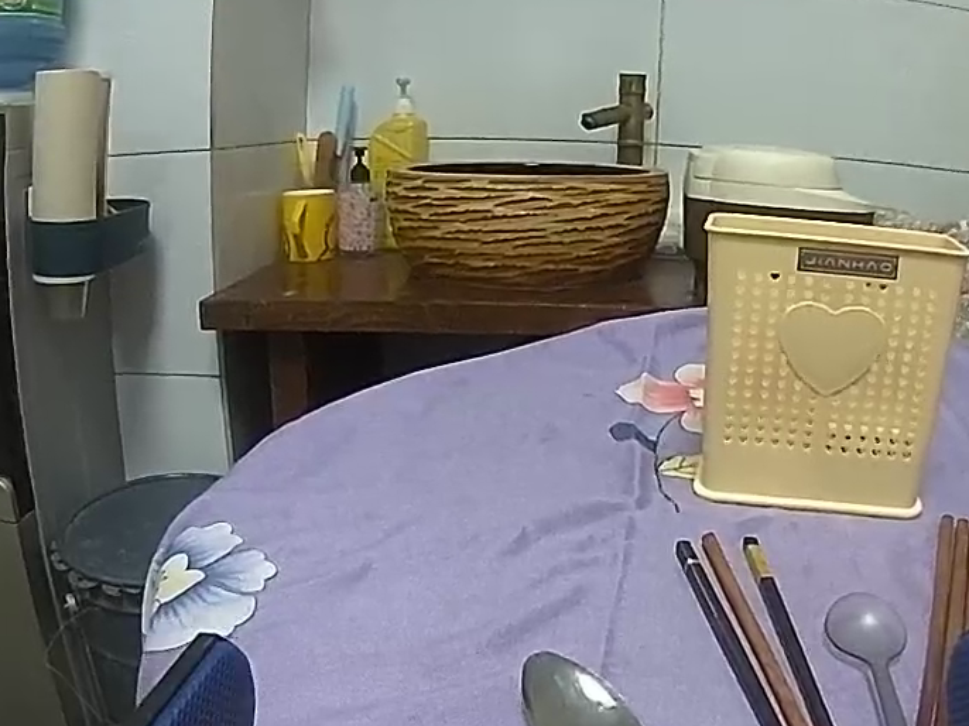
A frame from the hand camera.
Which way the cream perforated utensil holder at <828, 322> moves to reach the woven basin at <483, 219>, left or right in the image: left.
toward the cream perforated utensil holder at <828, 322>, the camera-relative depth direction for the woven basin at <483, 219>: closer
